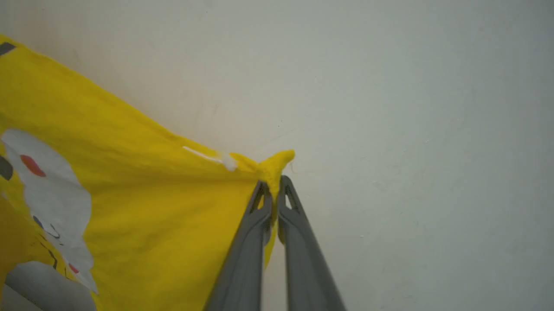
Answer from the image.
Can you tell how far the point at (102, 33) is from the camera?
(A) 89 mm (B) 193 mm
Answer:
(B)
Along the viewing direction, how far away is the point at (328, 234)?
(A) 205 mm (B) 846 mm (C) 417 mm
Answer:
(A)
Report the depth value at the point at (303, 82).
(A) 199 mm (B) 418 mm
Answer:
(A)
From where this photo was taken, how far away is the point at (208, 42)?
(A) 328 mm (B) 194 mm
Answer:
(B)
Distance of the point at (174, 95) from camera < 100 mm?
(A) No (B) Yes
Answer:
(A)
